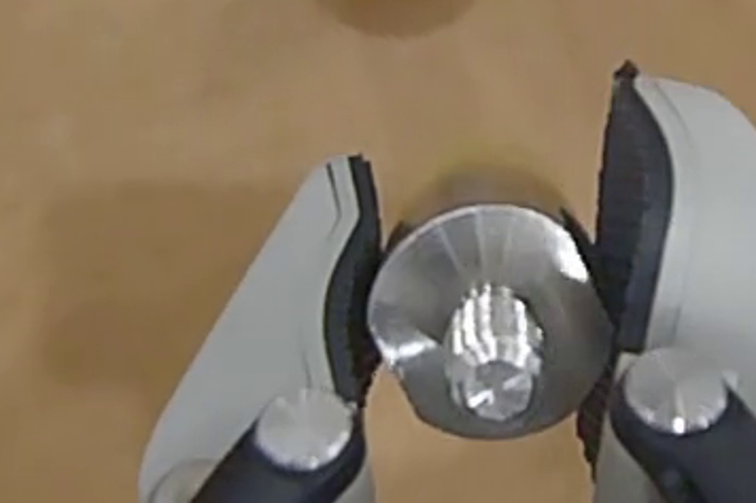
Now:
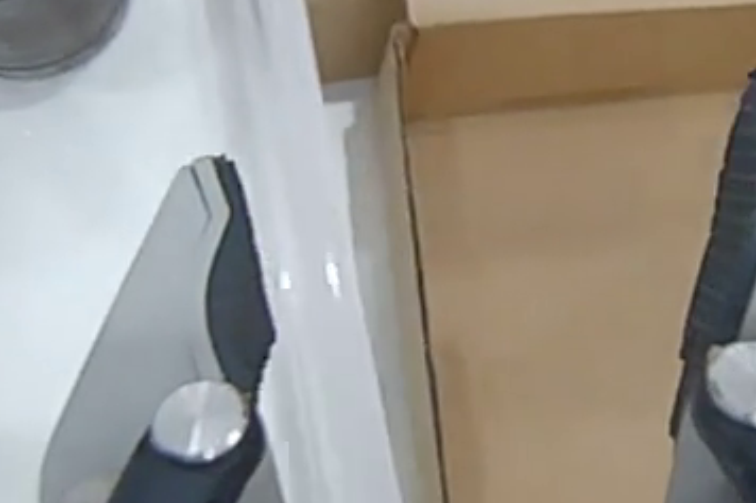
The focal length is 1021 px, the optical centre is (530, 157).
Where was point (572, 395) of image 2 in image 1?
out of view
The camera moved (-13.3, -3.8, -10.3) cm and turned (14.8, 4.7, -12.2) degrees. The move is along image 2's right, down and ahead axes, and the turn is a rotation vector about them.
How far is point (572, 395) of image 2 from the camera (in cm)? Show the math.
In image 1: out of view, so can't triangulate
Estimated depth ≈ 26.9 cm
